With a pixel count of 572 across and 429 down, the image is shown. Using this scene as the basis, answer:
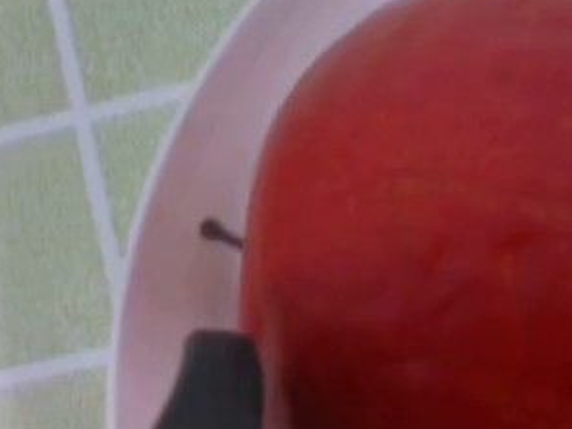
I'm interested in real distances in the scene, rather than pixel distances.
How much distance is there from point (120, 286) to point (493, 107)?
0.090 metres

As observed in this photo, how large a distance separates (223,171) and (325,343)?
83 mm

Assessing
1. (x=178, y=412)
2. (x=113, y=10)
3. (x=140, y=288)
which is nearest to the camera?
(x=178, y=412)

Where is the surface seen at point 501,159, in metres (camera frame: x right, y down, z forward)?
(0.019, -0.005, 0.107)

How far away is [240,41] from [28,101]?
0.140ft

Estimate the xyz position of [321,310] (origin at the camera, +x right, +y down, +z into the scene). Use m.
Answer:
(0.003, 0.009, 0.113)

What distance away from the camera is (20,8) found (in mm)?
207

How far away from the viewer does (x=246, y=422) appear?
0.303 ft

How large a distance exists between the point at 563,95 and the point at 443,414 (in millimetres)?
31

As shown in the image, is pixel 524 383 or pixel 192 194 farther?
pixel 192 194

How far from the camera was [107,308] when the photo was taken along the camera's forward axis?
0.200 m

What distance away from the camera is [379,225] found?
111 millimetres

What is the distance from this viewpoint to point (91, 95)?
8.06 inches

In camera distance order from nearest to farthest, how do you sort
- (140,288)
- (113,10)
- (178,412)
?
(178,412)
(140,288)
(113,10)

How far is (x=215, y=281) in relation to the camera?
0.190 m

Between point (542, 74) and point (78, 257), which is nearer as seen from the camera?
point (542, 74)

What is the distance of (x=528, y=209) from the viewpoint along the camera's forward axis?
0.105 metres

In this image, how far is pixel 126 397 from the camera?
7.20 inches

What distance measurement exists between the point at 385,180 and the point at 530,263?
16 mm

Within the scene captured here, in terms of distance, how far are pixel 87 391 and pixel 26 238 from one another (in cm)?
2.9

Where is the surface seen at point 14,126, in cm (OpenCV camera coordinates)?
(-4.8, -1.6, 20.5)

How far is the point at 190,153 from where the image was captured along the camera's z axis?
0.188 meters
